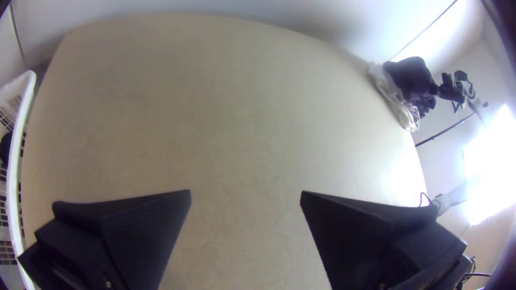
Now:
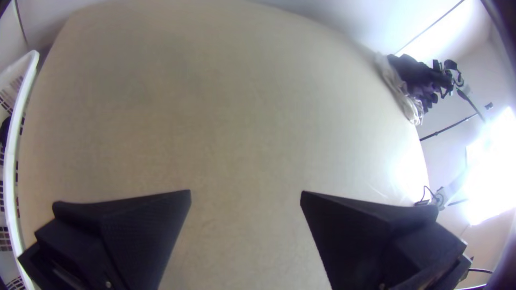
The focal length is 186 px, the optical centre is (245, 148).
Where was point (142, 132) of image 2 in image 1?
[141, 159]
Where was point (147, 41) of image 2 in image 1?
[142, 65]
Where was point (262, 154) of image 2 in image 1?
[257, 176]
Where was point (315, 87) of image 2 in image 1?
[308, 105]
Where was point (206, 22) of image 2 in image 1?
[199, 43]
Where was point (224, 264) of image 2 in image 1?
[224, 280]
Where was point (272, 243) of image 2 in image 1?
[268, 259]
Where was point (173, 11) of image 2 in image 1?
[167, 31]
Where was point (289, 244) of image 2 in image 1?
[285, 259]
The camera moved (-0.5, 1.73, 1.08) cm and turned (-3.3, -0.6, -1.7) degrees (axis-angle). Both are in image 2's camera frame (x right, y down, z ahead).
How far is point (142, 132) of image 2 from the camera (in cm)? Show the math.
Same point in image 1: (141, 159)
Lens distortion: too large to triangulate
Depth ≈ 20.8 cm
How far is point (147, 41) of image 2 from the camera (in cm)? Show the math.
Same point in image 1: (142, 65)
Lens distortion: too large to triangulate
Depth ≈ 24.6 cm
